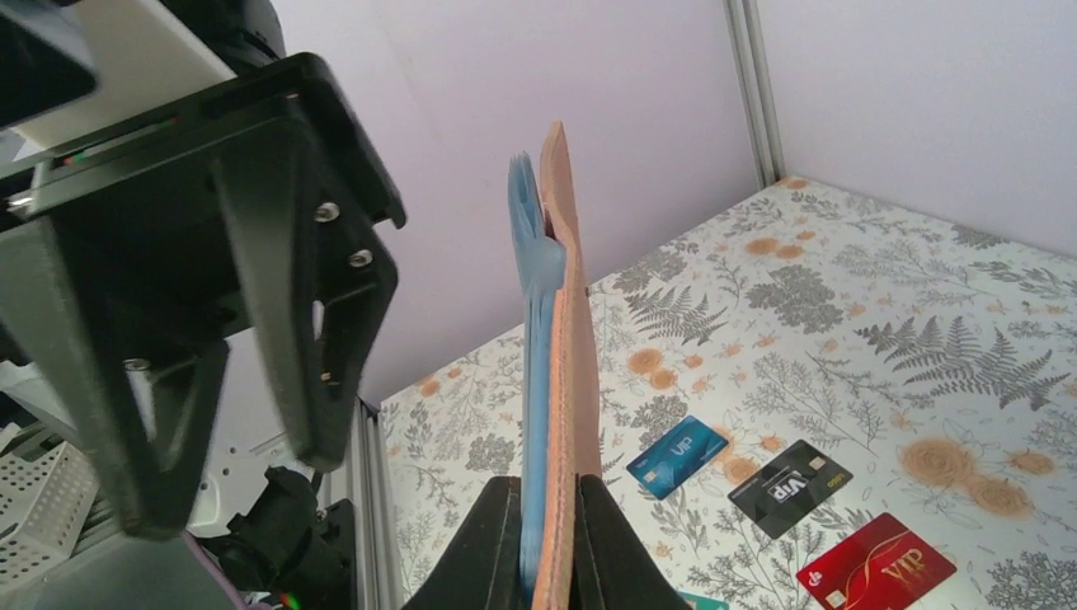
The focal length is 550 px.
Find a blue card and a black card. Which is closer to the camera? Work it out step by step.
Blue card: pixel (677, 455), depth: about 51.1 cm
Black card: pixel (788, 487), depth: about 44.4 cm
Compare the depths: 44.4 < 51.1
Closer to the camera: black card
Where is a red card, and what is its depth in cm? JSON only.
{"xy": [876, 566], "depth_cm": 37.4}
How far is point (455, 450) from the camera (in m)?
0.635
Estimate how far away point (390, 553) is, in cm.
55.6
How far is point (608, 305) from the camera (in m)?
0.748
